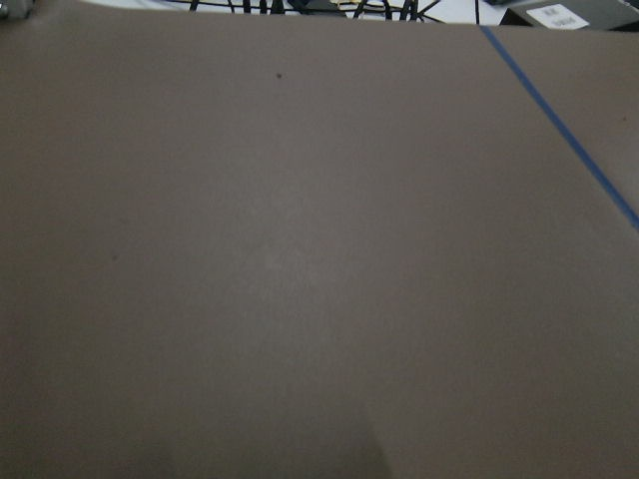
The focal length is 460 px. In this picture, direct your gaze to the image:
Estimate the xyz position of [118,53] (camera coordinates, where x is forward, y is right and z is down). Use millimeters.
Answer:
(306, -134, -123)

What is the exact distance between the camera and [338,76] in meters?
0.343

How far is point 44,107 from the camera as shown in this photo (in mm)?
264

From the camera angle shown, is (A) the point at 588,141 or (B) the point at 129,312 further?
(A) the point at 588,141

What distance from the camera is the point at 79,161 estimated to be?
24.6cm

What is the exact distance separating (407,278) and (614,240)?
0.154 metres

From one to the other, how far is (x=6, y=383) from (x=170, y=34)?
10.02 inches

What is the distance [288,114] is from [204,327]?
16.0 cm

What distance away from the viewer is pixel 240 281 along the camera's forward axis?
0.732 ft

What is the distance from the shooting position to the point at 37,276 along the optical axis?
0.667 feet

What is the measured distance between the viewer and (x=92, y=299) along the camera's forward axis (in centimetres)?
20.2

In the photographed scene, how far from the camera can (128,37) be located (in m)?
0.318

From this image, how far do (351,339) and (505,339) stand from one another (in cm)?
8.2

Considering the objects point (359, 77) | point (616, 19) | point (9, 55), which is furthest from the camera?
point (616, 19)

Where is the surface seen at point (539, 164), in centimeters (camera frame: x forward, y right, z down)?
(33.1, 15.7, -5.3)

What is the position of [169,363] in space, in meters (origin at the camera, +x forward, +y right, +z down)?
(0.193, -0.063, 0.053)

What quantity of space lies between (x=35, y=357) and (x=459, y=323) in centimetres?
19.2

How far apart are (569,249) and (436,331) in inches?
4.60

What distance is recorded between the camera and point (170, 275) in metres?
0.217

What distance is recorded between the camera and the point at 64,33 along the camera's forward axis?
306mm

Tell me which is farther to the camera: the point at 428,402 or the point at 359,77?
the point at 359,77

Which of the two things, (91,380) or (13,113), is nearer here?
(91,380)

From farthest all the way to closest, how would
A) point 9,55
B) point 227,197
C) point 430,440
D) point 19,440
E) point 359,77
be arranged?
point 359,77 → point 9,55 → point 227,197 → point 430,440 → point 19,440
